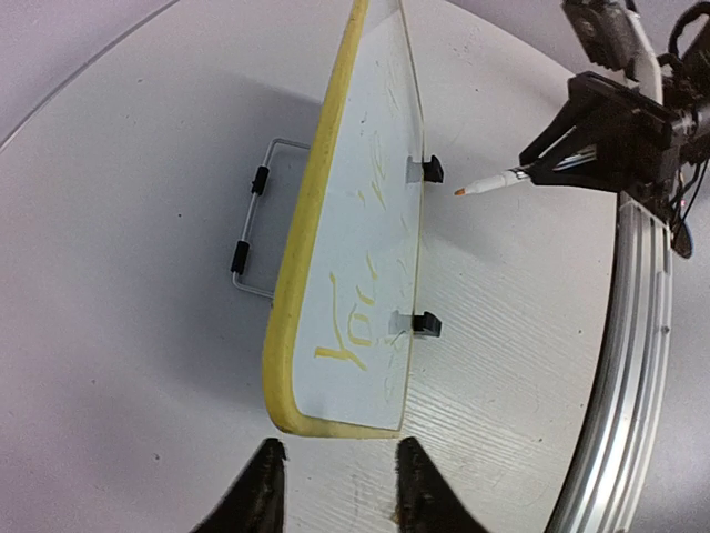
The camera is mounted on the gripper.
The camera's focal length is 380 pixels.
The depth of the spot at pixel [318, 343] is 9.6 centimetres.
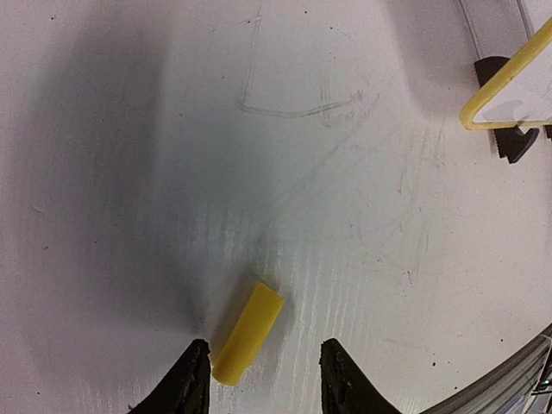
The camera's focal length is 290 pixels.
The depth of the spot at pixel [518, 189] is 18.6 centimetres.
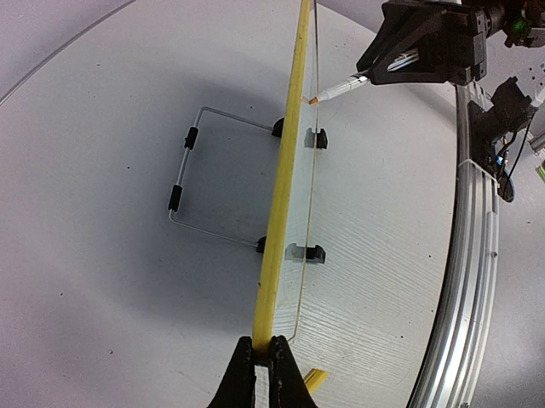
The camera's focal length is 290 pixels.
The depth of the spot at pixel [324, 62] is 47.1 centimetres.
